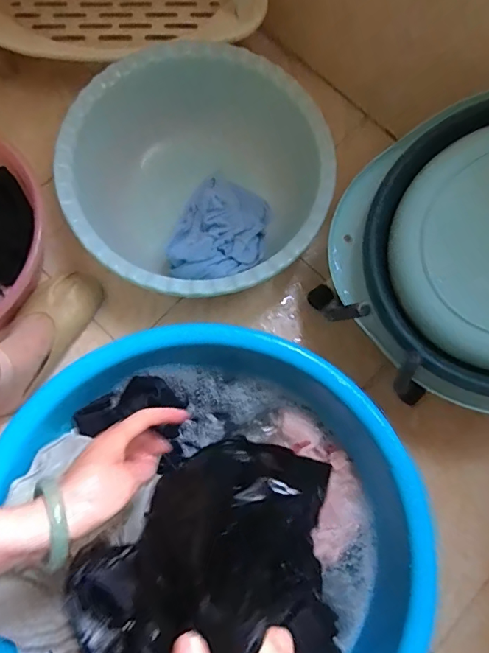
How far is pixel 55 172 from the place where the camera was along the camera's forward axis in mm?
625

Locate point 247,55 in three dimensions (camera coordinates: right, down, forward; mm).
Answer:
(4, -404, 693)

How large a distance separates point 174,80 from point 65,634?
731 mm

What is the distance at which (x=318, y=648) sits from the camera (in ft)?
1.711

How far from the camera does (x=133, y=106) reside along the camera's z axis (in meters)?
0.702

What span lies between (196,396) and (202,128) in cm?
43.0

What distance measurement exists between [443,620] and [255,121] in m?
0.776

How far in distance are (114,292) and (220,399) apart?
0.821 ft

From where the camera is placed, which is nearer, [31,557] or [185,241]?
[31,557]

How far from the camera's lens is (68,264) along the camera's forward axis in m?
0.720

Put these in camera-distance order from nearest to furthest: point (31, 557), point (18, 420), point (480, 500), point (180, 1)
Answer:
point (31, 557), point (18, 420), point (480, 500), point (180, 1)

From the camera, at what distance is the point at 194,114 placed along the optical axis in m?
0.731

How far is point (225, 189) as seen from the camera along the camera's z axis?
0.728m

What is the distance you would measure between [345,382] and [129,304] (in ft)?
1.191

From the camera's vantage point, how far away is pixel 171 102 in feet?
2.353

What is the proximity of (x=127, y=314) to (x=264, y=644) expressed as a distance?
0.548 meters

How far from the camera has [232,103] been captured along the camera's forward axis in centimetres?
72.7

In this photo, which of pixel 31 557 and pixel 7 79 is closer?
pixel 31 557

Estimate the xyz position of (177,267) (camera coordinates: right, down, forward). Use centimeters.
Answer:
(-9.5, -8.4, 66.2)

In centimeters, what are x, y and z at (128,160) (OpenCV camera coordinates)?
(-18.0, -25.8, 72.2)

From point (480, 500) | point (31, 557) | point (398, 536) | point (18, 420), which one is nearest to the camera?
point (31, 557)

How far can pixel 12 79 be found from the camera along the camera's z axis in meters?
0.792
